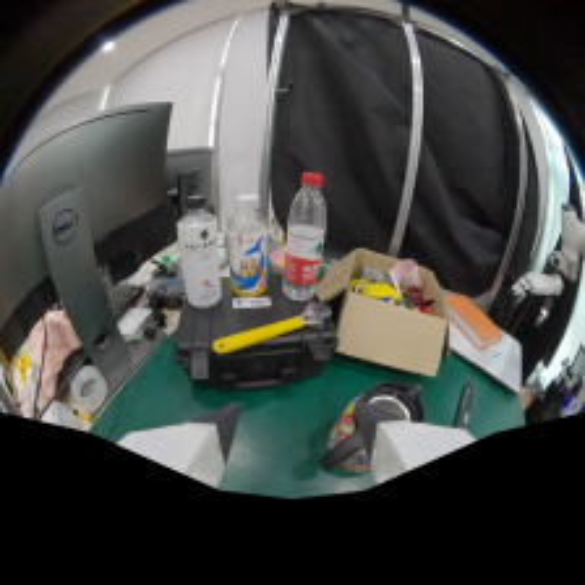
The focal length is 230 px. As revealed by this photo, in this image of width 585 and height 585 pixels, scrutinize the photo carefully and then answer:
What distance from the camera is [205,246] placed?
12.70 inches

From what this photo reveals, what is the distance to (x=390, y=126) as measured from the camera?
51.9cm

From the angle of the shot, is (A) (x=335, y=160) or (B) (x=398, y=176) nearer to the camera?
(B) (x=398, y=176)

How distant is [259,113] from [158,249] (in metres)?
1.029

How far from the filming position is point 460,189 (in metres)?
0.584

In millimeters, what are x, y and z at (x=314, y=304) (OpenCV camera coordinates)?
(38, 18, 396)

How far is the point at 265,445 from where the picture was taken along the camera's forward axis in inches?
11.90

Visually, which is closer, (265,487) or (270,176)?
(265,487)

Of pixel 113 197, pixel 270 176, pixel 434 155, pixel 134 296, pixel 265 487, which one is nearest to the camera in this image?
pixel 265 487

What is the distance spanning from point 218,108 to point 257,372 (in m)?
1.501

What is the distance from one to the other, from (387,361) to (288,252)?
0.285 metres

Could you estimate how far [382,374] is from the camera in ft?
1.444

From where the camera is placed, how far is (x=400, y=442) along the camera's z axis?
0.069 meters

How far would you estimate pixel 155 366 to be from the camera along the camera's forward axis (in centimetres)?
39.4

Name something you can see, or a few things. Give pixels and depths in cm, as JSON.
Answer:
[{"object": "green desk", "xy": [280, 424], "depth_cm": 33.8}, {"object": "black plastic tool case", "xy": [257, 356], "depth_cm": 33.7}, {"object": "open cardboard box", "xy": [387, 322], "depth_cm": 43.1}, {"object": "yellow-handled metal wrench", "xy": [270, 330], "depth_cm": 33.7}]

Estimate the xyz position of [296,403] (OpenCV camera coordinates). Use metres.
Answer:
(0.007, 0.196, 0.376)

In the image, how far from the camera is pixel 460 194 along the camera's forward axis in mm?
597

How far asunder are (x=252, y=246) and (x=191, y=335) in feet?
0.565
